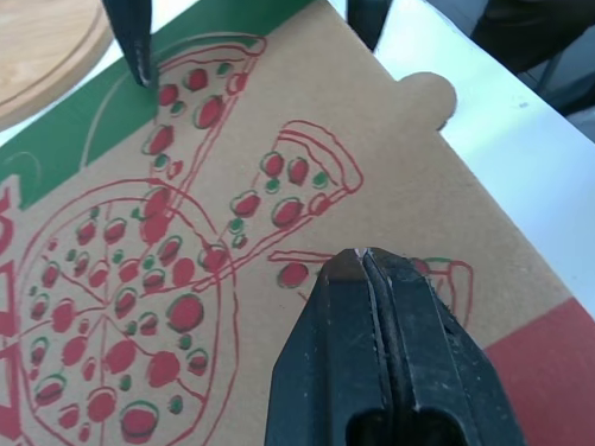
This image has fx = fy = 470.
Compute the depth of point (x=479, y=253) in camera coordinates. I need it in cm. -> 9.6 cm
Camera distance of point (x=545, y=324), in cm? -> 8.5 cm
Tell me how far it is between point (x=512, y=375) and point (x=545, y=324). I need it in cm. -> 1.1 cm
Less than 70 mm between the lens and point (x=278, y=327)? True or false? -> false
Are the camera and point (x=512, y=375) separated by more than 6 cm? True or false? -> true
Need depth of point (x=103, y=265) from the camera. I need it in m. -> 0.147 m
